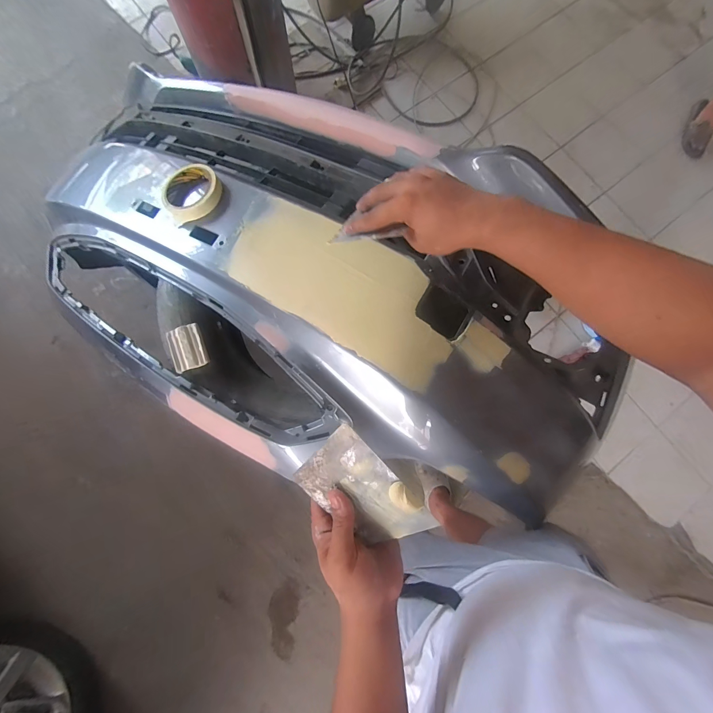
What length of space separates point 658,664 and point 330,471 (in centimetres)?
25.7

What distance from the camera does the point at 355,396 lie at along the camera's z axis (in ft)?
1.515

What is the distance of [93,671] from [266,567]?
65.4 cm

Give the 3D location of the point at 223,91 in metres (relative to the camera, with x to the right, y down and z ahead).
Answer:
(-0.264, -0.528, 0.654)

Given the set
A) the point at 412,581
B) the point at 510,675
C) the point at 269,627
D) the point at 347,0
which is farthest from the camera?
the point at 347,0

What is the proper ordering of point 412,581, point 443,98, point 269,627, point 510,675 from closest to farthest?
1. point 510,675
2. point 412,581
3. point 269,627
4. point 443,98

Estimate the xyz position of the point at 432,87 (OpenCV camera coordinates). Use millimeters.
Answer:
(404, -1439, 1752)

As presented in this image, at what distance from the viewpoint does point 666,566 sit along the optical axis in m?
1.331

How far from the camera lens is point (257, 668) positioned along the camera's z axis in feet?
4.001

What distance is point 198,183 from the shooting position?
0.555 meters

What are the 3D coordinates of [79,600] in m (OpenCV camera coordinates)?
(-1.011, 0.891, 1.198)

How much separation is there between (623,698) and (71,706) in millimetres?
1704

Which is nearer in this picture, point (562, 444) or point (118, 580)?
point (562, 444)

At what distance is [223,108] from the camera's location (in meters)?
0.665

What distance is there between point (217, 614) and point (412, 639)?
3.834ft

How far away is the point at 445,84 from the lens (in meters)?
1.751

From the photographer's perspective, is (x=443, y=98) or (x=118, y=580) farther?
(x=443, y=98)

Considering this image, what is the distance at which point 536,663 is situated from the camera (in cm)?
26.7

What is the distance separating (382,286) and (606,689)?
42.4 centimetres

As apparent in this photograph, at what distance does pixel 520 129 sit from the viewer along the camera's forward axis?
1.663 meters

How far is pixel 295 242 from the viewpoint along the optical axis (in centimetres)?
49.8

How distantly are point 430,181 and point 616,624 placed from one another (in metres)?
0.433

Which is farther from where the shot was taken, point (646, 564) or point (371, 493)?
point (646, 564)
